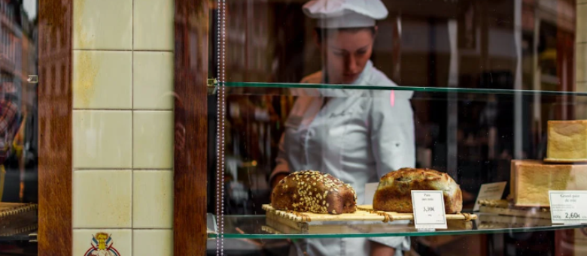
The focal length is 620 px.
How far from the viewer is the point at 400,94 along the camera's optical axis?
1.86m

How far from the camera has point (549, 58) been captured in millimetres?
1825

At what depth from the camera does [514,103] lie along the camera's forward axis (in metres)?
1.89

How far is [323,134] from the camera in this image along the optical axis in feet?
6.33

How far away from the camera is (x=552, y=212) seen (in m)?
1.58

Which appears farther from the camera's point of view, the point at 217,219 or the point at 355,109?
the point at 355,109

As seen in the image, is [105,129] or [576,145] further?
[576,145]

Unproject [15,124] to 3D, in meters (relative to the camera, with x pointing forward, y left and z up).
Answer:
(1.40, 0.62, 0.01)

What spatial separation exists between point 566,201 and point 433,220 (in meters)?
0.38

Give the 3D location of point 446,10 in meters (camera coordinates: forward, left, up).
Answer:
(1.90, -0.47, 0.36)

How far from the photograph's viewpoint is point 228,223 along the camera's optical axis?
4.88ft

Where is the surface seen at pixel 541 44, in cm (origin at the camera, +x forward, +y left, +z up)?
(185, -74, 25)

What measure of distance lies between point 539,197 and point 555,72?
14.9 inches

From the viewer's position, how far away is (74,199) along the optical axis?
134 cm

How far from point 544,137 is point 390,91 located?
0.48 m

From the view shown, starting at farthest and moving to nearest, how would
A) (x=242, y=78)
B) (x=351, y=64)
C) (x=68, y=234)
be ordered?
(x=351, y=64) → (x=242, y=78) → (x=68, y=234)

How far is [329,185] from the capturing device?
154 cm

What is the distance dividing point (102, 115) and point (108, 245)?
28cm

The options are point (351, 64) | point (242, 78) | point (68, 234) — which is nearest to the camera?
point (68, 234)

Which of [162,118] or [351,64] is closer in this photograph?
[162,118]

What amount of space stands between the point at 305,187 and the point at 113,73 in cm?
54

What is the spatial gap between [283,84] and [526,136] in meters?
0.84

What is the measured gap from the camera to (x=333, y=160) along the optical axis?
1.91 metres
